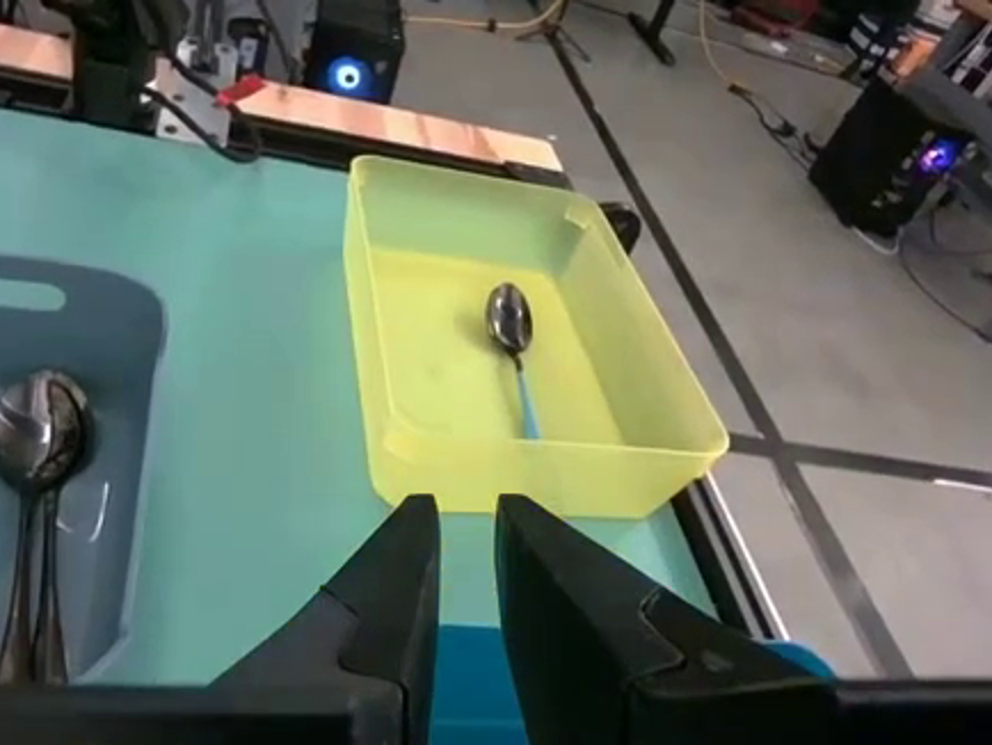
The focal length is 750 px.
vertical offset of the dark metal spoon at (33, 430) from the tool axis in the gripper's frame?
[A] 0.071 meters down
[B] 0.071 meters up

[A] 0.071 meters down

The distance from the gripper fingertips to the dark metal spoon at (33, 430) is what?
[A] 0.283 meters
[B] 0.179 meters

[A] 0.283 meters

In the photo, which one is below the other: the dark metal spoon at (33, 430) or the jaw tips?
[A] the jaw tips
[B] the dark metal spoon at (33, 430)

[A] the jaw tips

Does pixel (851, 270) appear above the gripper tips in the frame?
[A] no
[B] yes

[B] yes

